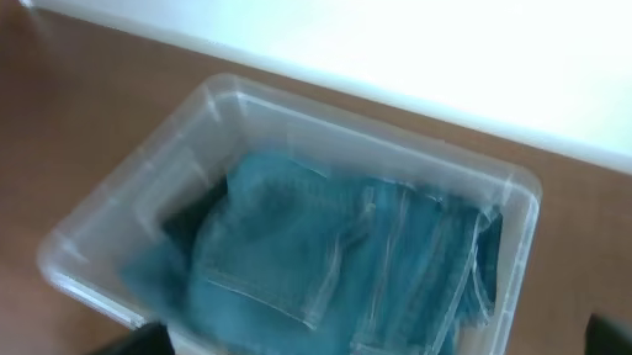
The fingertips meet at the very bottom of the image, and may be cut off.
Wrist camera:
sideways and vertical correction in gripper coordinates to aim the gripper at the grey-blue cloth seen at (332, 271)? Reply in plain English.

Aligning the claw with the grey-blue cloth seen at (332, 271) in the gripper's frame takes 2.9 centimeters to the left and 13.8 centimeters down.

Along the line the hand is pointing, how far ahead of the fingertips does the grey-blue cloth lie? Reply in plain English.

Ignoring sideways offset, the grey-blue cloth is ahead of the fingertips along the tool axis by 22.5 centimeters.

